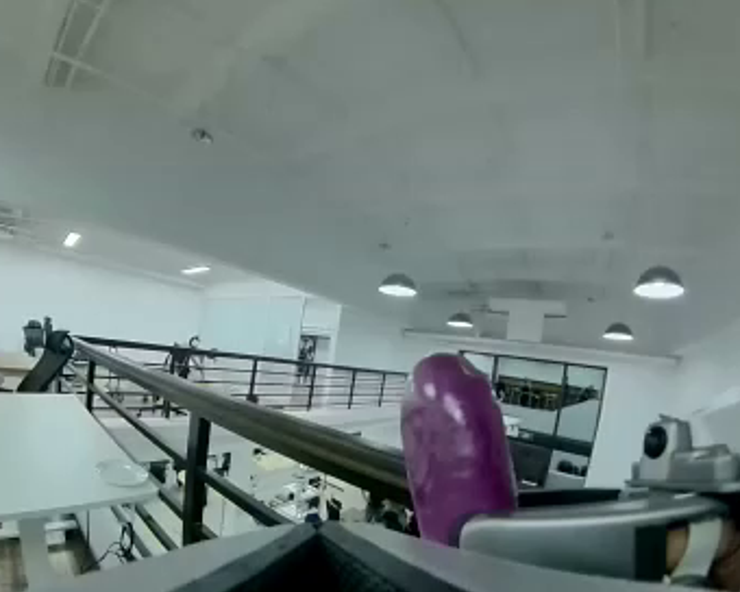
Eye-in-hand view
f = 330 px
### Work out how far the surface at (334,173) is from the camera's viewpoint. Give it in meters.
approx. 4.03 m

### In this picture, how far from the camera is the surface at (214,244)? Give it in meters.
approx. 3.89 m

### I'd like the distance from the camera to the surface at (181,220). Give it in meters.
approx. 3.49 m

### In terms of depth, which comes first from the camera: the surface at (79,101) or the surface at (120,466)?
the surface at (120,466)

